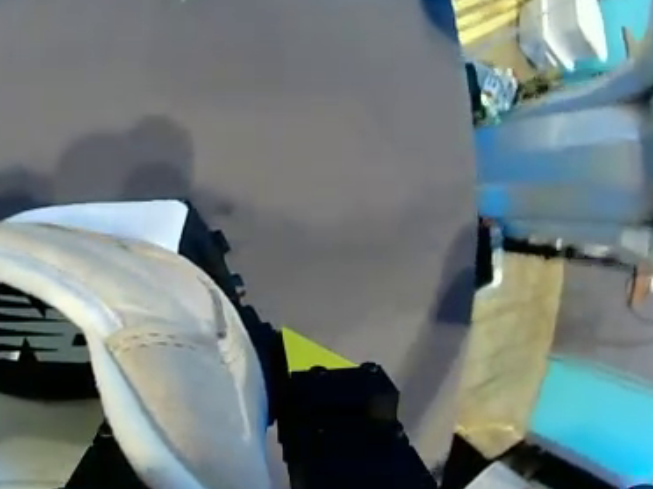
**Question:** How far into the scene is the spot at pixel <450, 375>, counting from the camera?
**Answer:** The spot at pixel <450, 375> sits about 0.544 meters away.

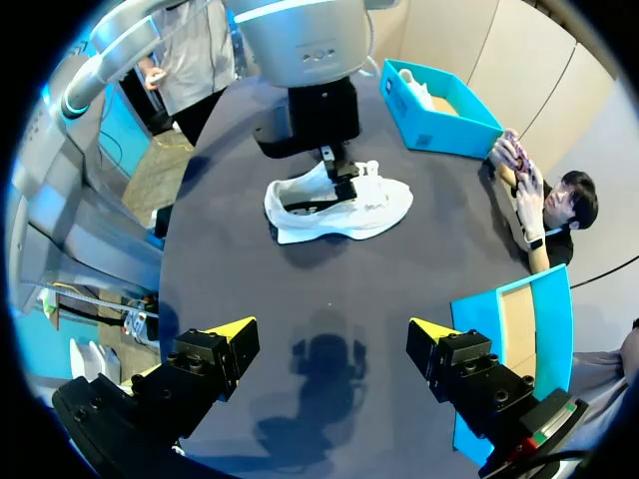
**Question:** How far into the scene is the spot at pixel <204, 177>, counting from the camera?
**Answer:** The spot at pixel <204, 177> sits about 0.469 meters away.

